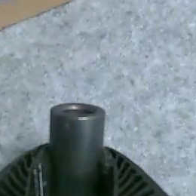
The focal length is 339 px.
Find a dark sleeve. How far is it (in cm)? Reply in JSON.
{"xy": [74, 135], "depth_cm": 10.7}
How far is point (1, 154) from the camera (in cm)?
17.1
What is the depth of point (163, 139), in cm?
16.1
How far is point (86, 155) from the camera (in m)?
0.111
